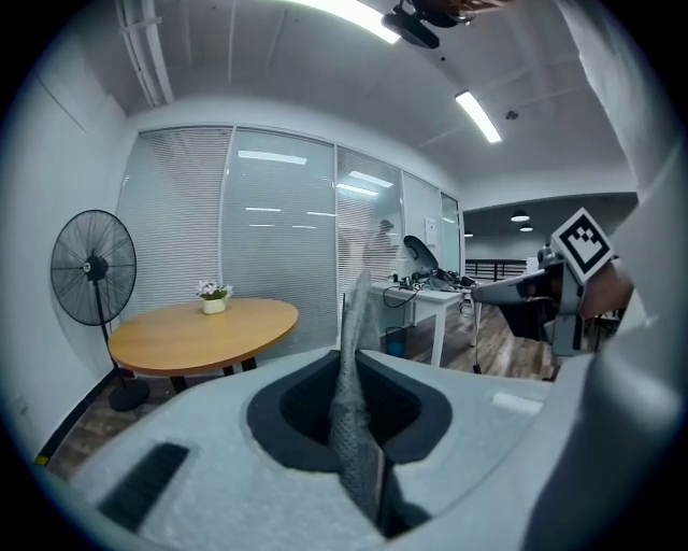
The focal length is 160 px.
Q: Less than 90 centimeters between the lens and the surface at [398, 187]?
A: No
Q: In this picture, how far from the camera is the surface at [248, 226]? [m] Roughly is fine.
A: 1.27 meters
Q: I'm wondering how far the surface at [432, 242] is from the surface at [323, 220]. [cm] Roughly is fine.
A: 201 centimeters
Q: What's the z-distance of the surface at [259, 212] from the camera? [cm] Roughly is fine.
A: 131 centimeters
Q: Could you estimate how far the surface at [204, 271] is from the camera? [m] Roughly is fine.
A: 1.10 meters
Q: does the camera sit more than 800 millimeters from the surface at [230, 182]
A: Yes
